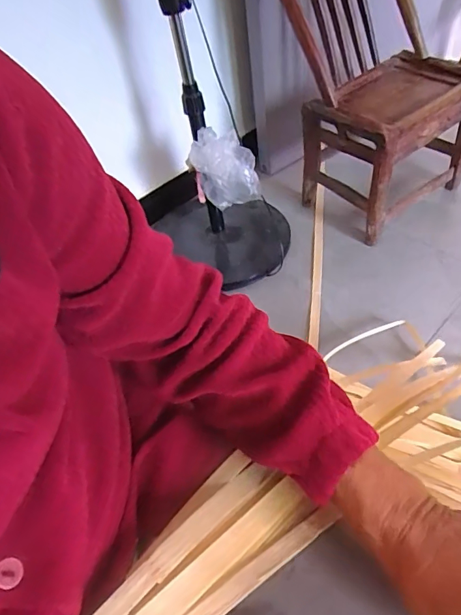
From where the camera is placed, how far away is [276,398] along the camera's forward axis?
1.088 feet

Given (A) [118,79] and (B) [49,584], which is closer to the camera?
(B) [49,584]

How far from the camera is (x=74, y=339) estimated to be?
32.8cm

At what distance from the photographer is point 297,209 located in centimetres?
126.6

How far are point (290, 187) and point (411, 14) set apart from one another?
0.57 metres

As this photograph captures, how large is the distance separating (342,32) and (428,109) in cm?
34.0

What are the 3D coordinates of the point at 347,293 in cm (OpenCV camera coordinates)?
(28.1, -3.4, 109.2)

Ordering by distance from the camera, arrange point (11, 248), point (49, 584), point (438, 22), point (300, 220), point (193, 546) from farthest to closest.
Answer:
point (438, 22), point (300, 220), point (193, 546), point (49, 584), point (11, 248)

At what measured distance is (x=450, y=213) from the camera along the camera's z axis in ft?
4.01

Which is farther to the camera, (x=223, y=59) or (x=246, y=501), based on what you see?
(x=223, y=59)

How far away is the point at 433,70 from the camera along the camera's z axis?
1132mm

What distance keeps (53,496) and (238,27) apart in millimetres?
1266

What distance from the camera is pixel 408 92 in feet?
3.54

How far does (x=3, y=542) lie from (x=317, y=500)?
0.19m

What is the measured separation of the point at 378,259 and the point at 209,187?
0.46 meters

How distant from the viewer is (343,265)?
1.16m

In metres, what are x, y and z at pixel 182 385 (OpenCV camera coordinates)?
(-0.038, 0.062, 0.367)

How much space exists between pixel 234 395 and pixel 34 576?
163 mm

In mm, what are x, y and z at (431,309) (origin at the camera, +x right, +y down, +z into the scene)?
(448, 5, 1005)

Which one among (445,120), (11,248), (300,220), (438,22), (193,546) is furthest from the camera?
(438,22)

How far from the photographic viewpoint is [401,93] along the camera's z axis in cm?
108.7

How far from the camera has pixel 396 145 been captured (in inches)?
39.44

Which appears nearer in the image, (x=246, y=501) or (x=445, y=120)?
(x=246, y=501)
